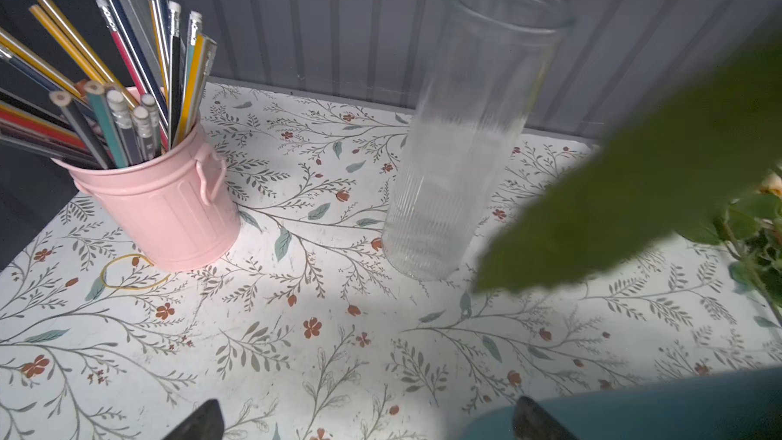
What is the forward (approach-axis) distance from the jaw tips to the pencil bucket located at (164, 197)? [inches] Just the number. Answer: 5.7
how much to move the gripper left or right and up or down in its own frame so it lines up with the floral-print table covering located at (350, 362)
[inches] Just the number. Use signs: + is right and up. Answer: (-0.4, -3.9)
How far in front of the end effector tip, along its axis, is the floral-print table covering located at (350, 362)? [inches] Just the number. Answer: 4.5
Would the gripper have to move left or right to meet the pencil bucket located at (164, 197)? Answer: left
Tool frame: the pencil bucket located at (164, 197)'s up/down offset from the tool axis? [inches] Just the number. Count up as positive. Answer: 0.9
